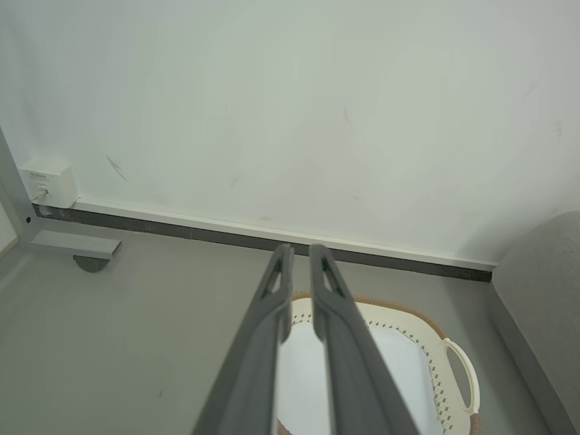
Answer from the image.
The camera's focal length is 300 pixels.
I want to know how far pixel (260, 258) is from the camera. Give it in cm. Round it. 76 centimeters
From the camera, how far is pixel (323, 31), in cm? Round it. 50 centimeters
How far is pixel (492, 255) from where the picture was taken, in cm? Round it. 78 centimeters
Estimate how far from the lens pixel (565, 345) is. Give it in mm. 466 millimeters
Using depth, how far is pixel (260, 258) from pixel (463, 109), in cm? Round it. 55 centimeters
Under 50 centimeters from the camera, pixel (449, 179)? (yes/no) no
